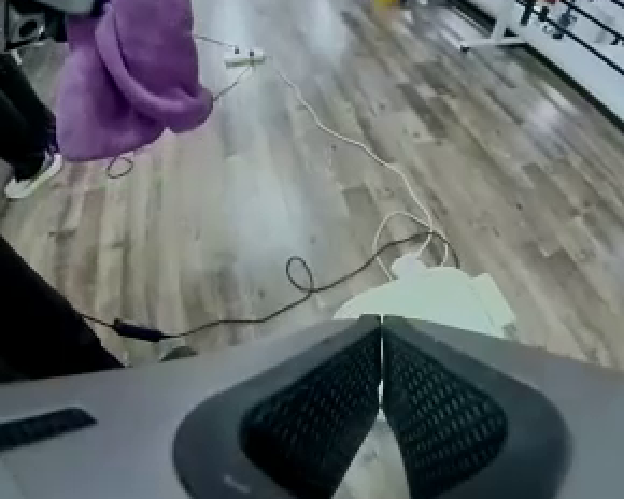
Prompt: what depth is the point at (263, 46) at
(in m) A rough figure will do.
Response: approximately 1.73 m

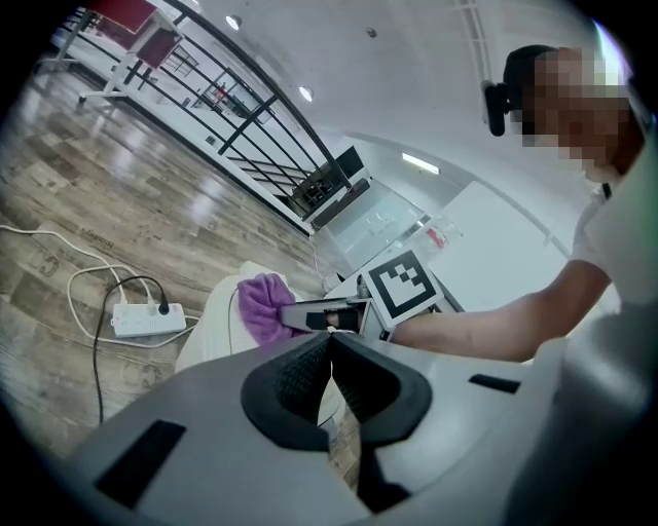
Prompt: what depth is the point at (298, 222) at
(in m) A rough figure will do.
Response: approximately 2.27 m

